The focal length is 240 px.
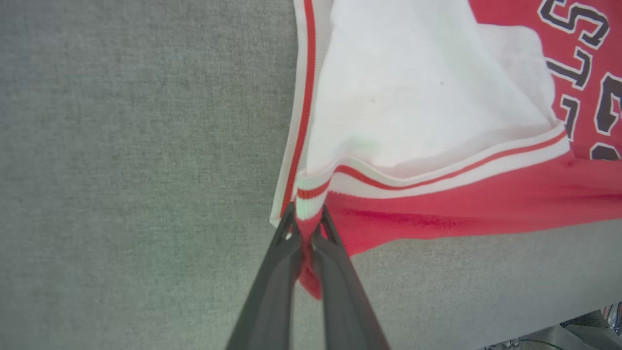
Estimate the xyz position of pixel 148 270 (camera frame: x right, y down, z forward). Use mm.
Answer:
(-83, 52, 115)

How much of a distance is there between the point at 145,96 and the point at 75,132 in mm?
34

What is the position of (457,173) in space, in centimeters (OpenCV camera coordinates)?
(8.1, 0.3, 13.0)

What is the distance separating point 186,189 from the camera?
0.11 metres

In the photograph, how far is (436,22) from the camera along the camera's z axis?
107mm

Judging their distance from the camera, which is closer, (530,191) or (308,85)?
(308,85)

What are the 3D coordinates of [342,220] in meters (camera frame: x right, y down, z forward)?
(0.016, 0.027, 0.121)

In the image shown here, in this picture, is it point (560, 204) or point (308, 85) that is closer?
point (308, 85)

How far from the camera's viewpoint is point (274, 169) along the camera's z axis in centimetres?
11.9

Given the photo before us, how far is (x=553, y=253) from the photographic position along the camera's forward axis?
0.18 metres

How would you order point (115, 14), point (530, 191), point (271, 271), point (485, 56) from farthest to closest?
point (530, 191) → point (485, 56) → point (115, 14) → point (271, 271)

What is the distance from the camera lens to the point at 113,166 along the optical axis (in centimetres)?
10.2

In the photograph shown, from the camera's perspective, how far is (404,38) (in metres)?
0.11

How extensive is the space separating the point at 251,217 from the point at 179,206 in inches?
1.37

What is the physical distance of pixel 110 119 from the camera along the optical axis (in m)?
0.10

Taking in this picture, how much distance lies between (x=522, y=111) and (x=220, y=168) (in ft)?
0.54

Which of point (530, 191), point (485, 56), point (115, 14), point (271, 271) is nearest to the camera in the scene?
point (271, 271)

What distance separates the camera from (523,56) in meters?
0.12

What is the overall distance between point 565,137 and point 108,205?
0.25 meters

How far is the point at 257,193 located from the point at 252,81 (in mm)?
54

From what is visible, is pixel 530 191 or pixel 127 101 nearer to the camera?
pixel 127 101

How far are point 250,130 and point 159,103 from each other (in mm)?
41

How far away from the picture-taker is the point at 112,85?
0.10 meters
